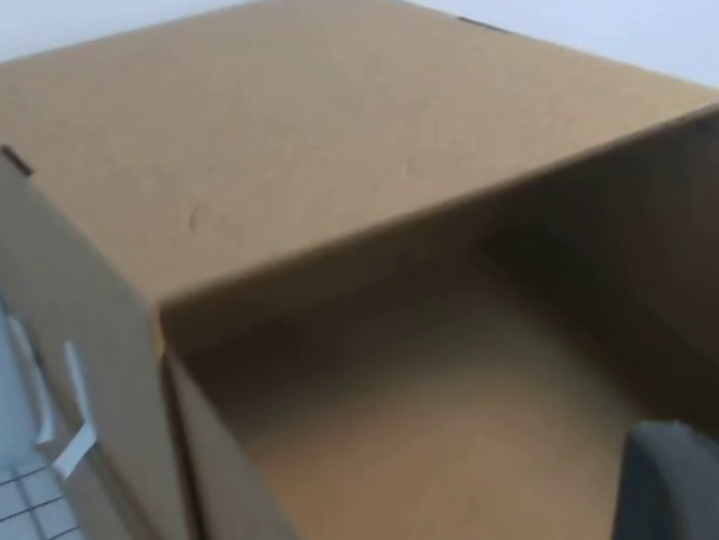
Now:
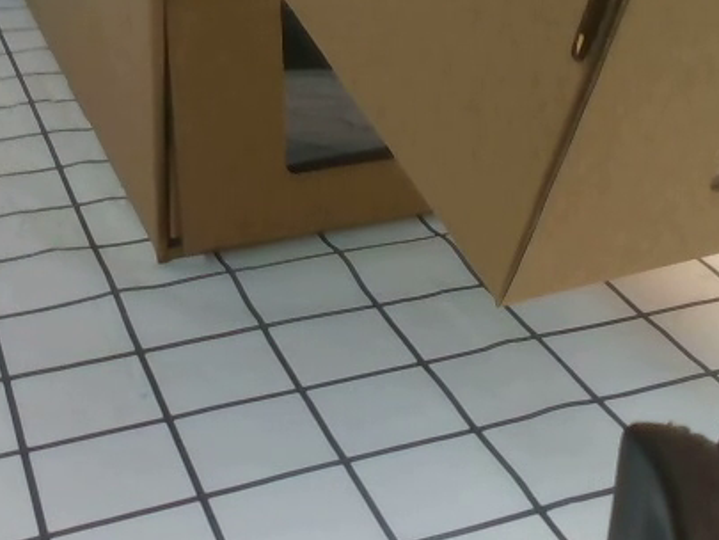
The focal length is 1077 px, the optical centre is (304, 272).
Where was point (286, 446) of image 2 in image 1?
out of view
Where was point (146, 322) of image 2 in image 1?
out of view
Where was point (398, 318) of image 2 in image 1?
out of view
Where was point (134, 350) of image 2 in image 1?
out of view
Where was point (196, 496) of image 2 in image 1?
out of view
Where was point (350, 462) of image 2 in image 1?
out of view
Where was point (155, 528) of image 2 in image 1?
out of view
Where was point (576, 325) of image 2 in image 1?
out of view
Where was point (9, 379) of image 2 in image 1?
out of view
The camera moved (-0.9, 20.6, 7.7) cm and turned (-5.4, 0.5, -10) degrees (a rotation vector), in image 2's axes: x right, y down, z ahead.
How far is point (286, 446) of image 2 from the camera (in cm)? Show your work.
Same point in image 1: out of view, so can't triangulate
Depth by eye ≈ 29.9 cm
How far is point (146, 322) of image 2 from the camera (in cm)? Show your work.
Same point in image 1: out of view, so can't triangulate
Depth by eye ≈ 34.7 cm
